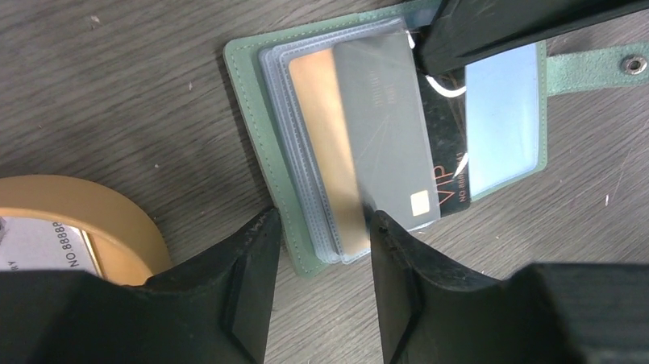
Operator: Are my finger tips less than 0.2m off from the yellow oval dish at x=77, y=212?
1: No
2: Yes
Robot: 2
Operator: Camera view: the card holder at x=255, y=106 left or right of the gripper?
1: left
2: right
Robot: 1
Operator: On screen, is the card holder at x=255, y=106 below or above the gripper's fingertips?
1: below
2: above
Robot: 2
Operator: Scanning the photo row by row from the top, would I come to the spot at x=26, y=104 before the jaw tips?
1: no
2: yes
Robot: 2
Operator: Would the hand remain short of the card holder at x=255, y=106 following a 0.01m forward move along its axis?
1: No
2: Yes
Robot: 2
